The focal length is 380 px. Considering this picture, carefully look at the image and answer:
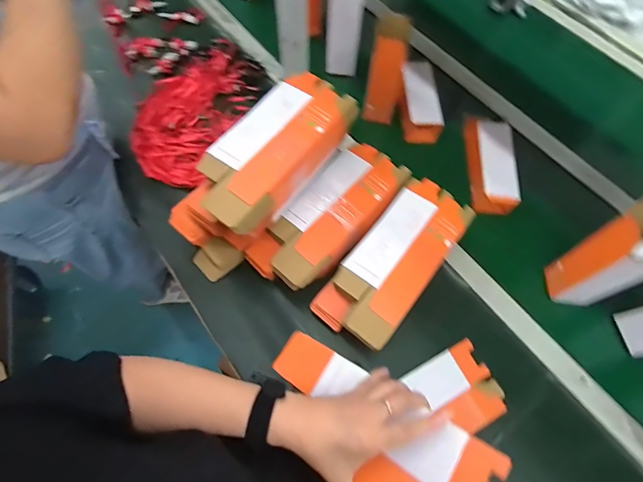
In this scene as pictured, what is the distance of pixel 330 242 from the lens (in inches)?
23.44

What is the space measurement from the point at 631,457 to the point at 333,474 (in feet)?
1.601

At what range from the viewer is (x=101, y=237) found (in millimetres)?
762

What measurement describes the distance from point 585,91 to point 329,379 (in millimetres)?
1665

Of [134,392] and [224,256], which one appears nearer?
[134,392]

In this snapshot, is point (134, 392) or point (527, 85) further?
point (527, 85)

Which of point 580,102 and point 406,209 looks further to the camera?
point 580,102

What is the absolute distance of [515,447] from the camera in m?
0.624

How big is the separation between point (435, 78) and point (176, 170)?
1.937ft

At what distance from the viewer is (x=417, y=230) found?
23.76 inches

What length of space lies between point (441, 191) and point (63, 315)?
4.708ft

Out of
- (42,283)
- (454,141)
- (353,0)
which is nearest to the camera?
(353,0)

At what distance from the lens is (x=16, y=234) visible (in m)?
0.636

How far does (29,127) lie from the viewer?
0.426 m

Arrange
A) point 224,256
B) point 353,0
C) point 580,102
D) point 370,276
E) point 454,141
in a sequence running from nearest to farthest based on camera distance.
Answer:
point 370,276, point 224,256, point 353,0, point 454,141, point 580,102

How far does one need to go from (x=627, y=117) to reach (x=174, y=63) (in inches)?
62.55

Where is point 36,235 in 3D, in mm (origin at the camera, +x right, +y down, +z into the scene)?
(-496, -9, 660)

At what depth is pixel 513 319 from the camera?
0.641 meters

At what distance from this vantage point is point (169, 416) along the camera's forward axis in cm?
35.1

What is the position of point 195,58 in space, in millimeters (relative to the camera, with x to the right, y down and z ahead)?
(-296, -429, 896)

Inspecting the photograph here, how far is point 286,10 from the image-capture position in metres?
0.690

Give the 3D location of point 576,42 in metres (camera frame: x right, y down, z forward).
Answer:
(0.969, -0.755, 1.468)

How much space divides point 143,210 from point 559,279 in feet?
2.589
